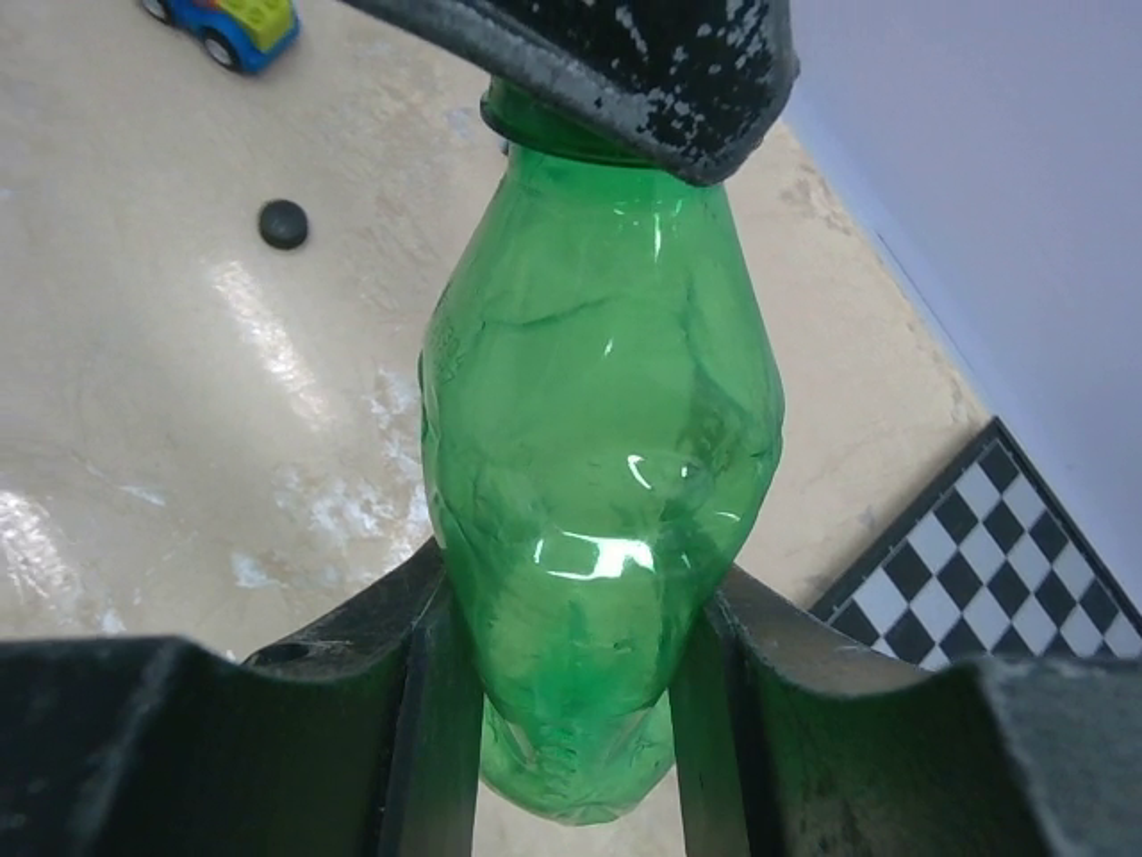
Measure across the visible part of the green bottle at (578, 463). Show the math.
True size ≈ 4.9 cm
Edge pixels: (422, 424), (758, 508)
Apparent size = √((758 - 422)² + (508 - 424)²) = 346 px
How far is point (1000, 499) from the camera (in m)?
0.571
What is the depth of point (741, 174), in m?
0.592
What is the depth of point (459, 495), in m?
0.093
